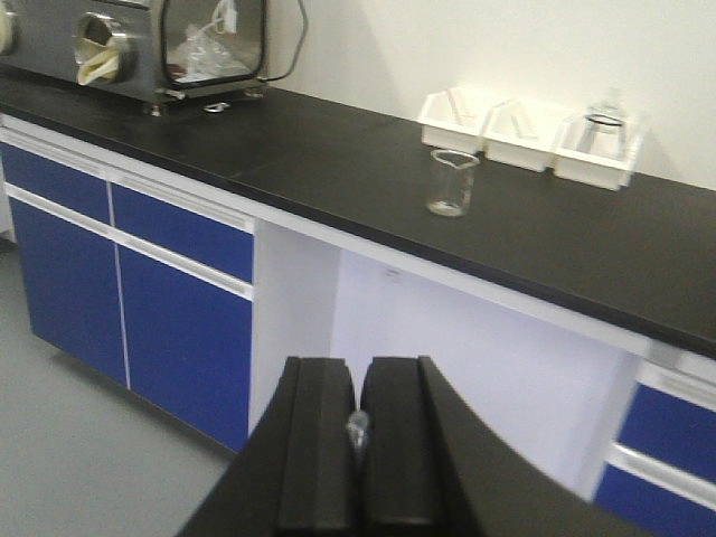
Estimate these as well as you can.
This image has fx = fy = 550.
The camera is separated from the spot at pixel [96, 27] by 120.4 centimetres.
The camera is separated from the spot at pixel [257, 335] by 108.3 centimetres.
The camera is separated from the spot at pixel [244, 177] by 96.9 centimetres.
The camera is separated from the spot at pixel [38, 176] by 123.6 centimetres.
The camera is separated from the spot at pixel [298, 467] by 8.3 centimetres.
